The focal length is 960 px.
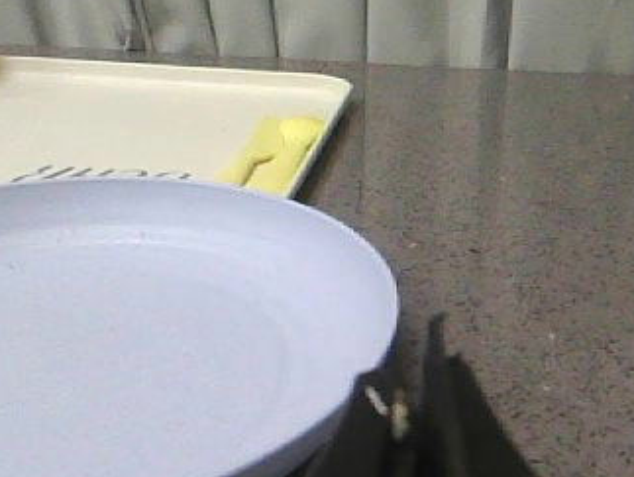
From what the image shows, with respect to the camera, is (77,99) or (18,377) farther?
(77,99)

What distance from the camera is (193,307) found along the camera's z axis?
36.8cm

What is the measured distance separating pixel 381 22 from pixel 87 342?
464 millimetres

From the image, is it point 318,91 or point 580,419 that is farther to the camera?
point 318,91

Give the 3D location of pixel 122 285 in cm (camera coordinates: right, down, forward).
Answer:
(-7.5, 1.8, 38.5)

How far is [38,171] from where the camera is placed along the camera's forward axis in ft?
1.678

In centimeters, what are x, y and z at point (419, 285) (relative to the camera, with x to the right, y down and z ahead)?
(4.2, 1.9, 39.3)

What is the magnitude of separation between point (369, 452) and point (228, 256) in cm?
30.0

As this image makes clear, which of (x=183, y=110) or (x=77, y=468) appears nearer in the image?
(x=77, y=468)

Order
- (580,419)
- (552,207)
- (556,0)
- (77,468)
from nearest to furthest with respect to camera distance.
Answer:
(77,468) < (580,419) < (552,207) < (556,0)

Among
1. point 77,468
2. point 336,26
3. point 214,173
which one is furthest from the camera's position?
point 336,26

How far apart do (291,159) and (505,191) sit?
114mm

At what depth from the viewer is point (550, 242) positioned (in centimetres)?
43.4

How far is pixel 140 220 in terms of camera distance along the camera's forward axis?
0.409 m

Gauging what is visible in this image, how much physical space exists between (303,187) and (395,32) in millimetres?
294

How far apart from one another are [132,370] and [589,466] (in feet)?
0.497

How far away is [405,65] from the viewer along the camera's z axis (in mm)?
742

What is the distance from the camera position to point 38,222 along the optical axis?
40.8 centimetres

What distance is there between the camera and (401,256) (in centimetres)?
41.9

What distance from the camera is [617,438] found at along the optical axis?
296mm

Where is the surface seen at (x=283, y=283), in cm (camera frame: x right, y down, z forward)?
(-1.2, 1.7, 36.8)

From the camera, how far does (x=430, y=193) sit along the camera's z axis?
48.9 cm

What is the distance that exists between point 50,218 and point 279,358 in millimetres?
135
